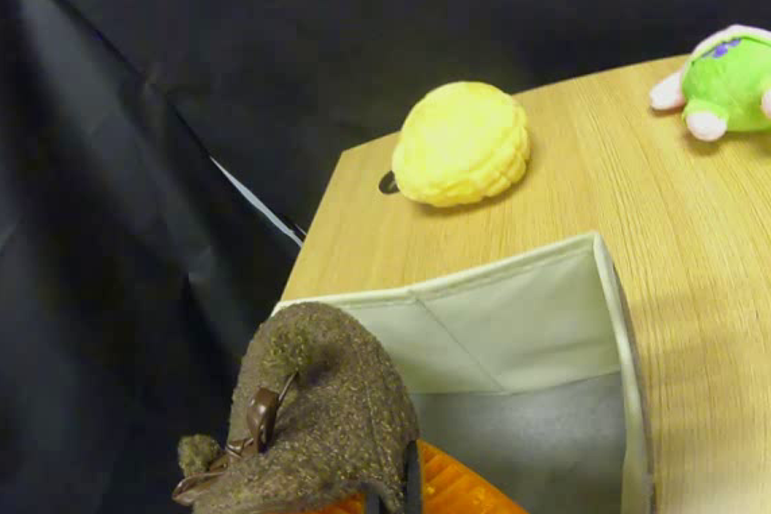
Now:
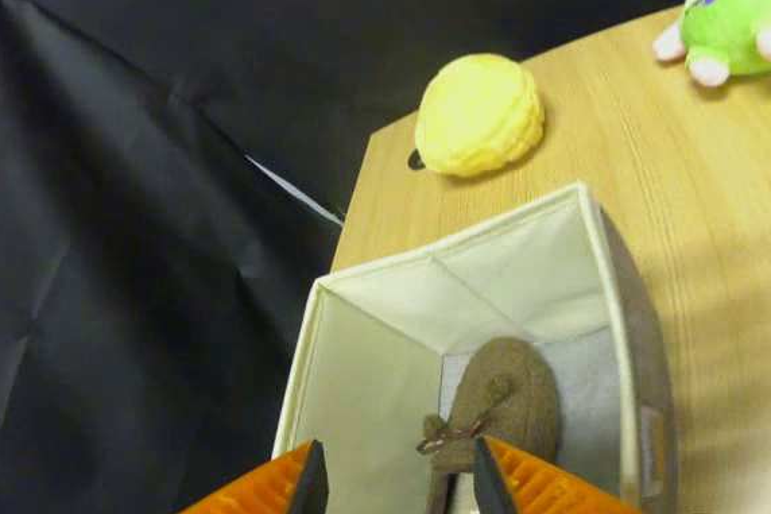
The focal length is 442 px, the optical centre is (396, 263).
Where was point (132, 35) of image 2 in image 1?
[122, 15]
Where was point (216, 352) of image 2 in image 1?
[151, 357]
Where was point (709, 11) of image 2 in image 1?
[717, 64]
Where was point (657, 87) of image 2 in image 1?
[647, 135]
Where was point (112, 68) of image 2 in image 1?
[94, 46]
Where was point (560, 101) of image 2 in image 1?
[546, 140]
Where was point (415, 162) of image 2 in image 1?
[388, 186]
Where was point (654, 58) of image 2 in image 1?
[648, 106]
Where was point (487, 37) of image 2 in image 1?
[480, 65]
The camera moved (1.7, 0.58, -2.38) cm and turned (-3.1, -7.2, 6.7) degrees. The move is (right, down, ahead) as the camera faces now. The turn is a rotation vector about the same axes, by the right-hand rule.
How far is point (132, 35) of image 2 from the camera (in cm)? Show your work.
In image 1: (122, 15)
Lens distortion: too large to triangulate
Estimated depth ~ 69.8 cm
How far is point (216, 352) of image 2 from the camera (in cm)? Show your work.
In image 1: (151, 357)
Lens distortion: too large to triangulate
Estimated depth ~ 83.7 cm
